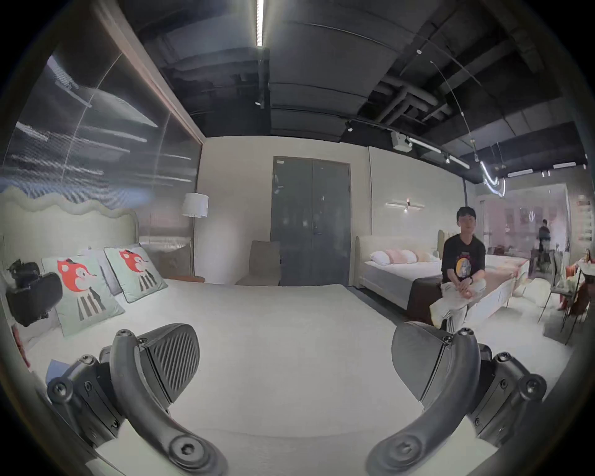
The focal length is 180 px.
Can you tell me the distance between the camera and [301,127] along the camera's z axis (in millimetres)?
2696

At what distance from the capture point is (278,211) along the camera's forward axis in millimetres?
2960

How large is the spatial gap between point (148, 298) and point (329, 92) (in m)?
2.820

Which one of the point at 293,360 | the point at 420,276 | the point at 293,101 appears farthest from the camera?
the point at 293,101

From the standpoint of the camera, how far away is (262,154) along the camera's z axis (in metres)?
2.897

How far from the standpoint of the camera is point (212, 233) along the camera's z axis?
110.18 inches

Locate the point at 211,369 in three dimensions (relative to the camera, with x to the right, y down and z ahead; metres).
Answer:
(-0.268, 0.409, 0.410)

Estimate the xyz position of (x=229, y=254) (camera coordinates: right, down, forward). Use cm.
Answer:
(-115.0, 25.9, 284.8)

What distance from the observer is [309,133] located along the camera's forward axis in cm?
285.5

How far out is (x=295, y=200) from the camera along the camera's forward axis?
117.81 inches

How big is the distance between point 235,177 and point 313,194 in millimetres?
1403

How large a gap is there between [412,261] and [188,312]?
3145 millimetres

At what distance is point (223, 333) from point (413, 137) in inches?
145.69

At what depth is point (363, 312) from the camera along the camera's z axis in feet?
2.922

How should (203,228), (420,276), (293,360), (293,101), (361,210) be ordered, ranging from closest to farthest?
(293,360) → (420,276) → (293,101) → (203,228) → (361,210)

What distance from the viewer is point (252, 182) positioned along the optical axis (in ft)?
9.469

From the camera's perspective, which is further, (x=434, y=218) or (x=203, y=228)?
(x=434, y=218)

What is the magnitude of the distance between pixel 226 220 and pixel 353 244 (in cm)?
228.7

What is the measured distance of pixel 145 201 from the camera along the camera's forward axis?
4.641 ft

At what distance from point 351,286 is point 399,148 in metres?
3.207

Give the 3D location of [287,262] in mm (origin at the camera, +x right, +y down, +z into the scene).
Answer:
(-167, 400, 3002)

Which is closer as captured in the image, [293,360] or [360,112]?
[293,360]

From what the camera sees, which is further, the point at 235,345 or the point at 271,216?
the point at 271,216
